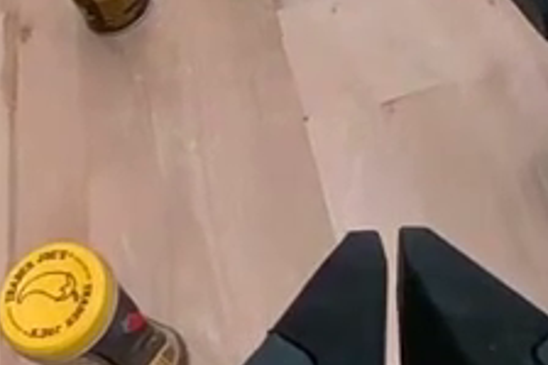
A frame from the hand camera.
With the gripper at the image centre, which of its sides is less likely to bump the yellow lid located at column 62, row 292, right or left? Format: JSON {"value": "right"}
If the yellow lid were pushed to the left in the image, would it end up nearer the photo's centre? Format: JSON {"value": "no"}
